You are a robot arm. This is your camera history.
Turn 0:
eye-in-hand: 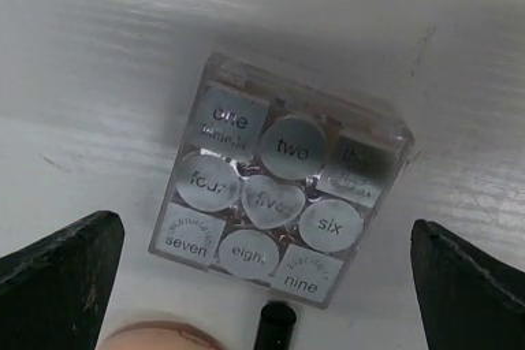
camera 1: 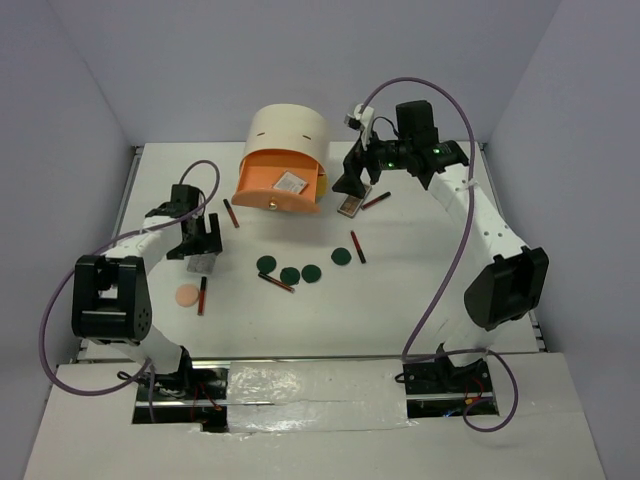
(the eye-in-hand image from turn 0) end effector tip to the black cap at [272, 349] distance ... 7 centimeters.
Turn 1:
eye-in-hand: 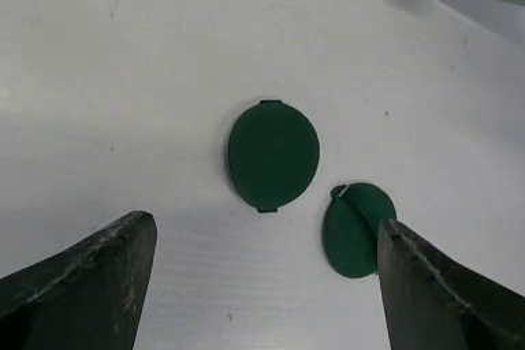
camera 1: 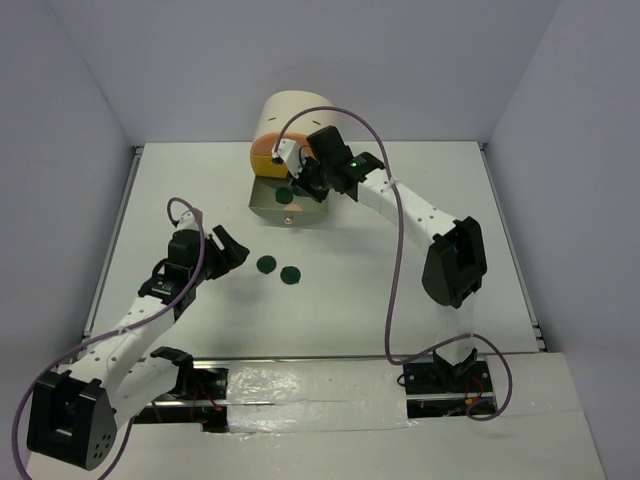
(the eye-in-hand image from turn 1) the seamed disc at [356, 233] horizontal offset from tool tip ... 4 centimeters right.
